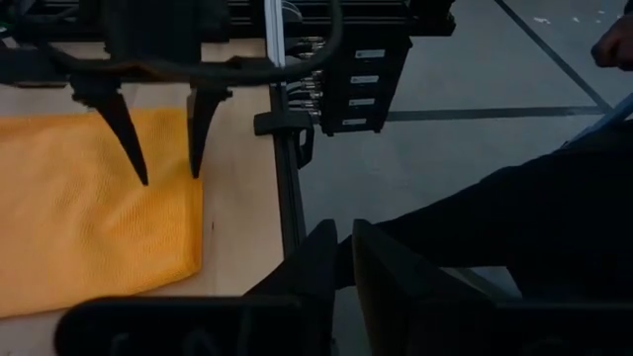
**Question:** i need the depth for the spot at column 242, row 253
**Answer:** The spot at column 242, row 253 sits about 25.7 centimetres away.

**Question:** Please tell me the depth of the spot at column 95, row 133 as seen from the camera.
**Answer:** The camera is 31.5 centimetres from the spot at column 95, row 133.

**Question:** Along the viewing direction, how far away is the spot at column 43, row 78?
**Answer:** It's 19.7 centimetres away.

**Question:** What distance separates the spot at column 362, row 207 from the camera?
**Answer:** The depth is 121.9 centimetres.

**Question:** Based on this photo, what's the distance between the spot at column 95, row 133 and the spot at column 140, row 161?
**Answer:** Around 11.4 centimetres.

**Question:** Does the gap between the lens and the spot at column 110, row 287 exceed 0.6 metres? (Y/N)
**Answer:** N

